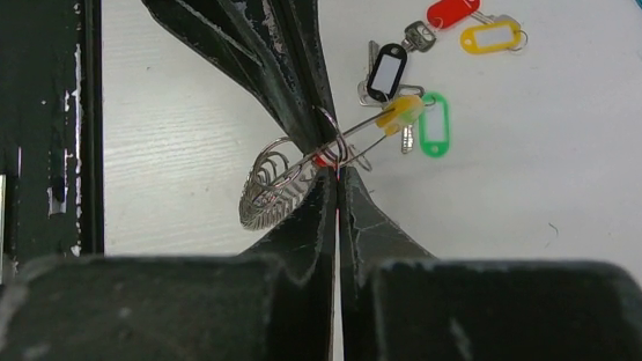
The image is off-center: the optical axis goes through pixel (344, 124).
### Please provide the x, y, z coordinates, in metres, of the red-tagged key in a frame centered at the closed fingertips of the gripper and aligned with the camera (x right, y up, z backward).
(0.095, 0.112, -0.207)

